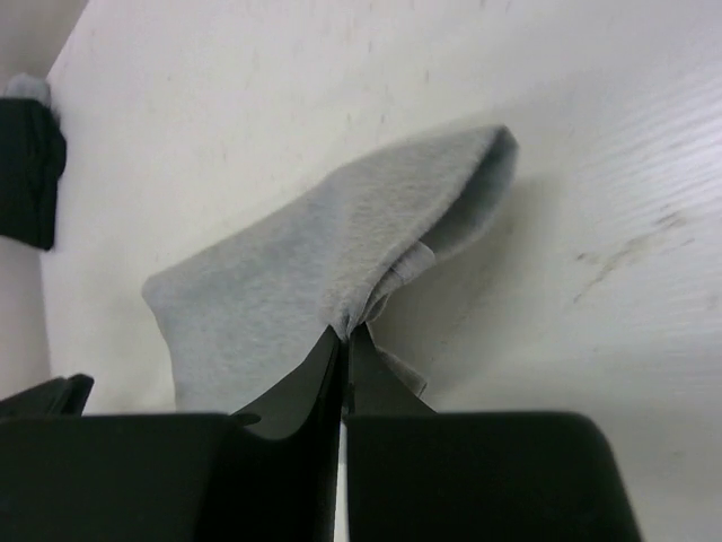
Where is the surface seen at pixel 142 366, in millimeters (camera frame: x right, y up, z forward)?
(-237, -98, 475)

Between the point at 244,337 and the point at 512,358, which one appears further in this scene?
the point at 244,337

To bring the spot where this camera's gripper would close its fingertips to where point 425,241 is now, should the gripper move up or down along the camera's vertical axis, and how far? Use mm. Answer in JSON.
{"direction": "up", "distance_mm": 35}

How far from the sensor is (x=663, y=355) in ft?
0.573

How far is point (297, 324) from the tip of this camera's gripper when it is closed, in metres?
0.152

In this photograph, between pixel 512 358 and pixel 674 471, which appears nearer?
pixel 674 471

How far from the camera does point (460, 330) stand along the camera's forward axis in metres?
0.232

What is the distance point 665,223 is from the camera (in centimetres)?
17.3

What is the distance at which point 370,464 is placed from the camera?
0.031 m

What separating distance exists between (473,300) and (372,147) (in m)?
0.110

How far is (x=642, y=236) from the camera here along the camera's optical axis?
17.8cm

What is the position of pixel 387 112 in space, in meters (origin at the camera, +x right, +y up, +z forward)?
(0.014, 0.095, 0.259)

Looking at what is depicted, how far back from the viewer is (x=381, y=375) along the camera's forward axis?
0.098m

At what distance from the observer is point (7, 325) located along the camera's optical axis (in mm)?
711

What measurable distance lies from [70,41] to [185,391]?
52.8cm

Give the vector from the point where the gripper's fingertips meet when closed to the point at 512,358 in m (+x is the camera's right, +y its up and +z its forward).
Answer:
(0.077, -0.021, 0.065)

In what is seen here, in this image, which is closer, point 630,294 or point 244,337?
point 630,294

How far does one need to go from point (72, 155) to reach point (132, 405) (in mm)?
359

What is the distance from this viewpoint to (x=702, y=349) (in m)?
0.167

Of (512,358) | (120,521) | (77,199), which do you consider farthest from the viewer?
(77,199)

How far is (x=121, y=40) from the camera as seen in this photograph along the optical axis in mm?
493

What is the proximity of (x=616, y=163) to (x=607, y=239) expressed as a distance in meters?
0.032

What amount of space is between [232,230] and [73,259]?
383 millimetres

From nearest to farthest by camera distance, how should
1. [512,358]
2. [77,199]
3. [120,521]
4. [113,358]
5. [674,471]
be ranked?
1. [120,521]
2. [674,471]
3. [512,358]
4. [113,358]
5. [77,199]

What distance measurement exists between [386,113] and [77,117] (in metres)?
0.528

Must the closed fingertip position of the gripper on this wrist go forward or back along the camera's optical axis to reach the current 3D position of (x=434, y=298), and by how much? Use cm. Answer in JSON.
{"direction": "forward", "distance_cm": 9.2}

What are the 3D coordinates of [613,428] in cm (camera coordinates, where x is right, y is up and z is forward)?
(10.7, -6.5, 18.7)
